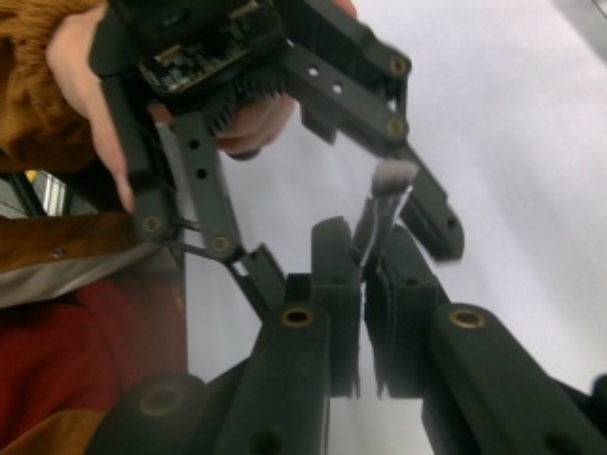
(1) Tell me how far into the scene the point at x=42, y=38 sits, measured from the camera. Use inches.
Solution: Roughly 8.4 in.
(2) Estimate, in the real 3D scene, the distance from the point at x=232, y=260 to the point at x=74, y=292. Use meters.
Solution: roughly 0.317 m
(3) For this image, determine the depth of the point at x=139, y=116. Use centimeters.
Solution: The point at x=139, y=116 sits about 14.2 cm away.
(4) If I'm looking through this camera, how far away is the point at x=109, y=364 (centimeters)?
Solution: 33.0 cm or so.
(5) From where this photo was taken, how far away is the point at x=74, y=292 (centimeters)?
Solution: About 38.2 cm from the camera.
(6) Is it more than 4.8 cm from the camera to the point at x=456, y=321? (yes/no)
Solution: Yes
